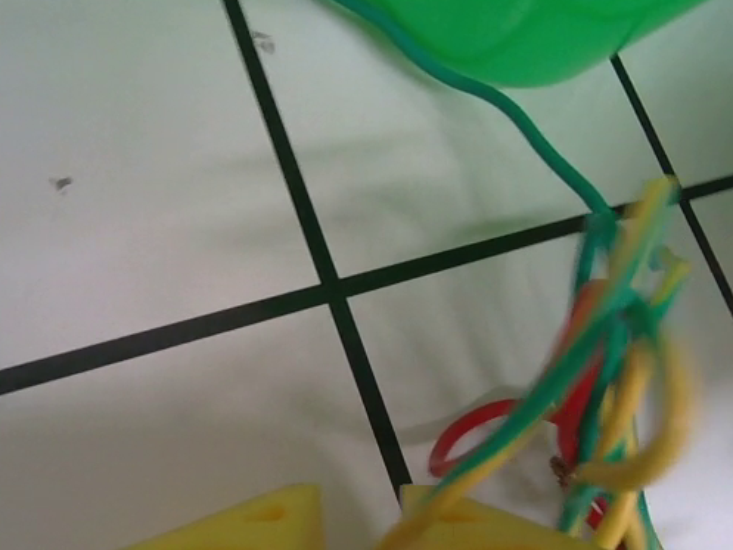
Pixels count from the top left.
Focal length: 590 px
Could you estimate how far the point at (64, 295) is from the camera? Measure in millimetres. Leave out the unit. 96
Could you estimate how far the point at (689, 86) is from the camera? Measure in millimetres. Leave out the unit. 169
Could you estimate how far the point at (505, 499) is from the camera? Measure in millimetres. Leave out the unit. 110
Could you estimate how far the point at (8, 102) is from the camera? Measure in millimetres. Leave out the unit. 103
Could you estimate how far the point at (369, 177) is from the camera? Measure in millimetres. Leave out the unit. 123
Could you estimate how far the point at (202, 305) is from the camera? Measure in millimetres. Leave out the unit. 103
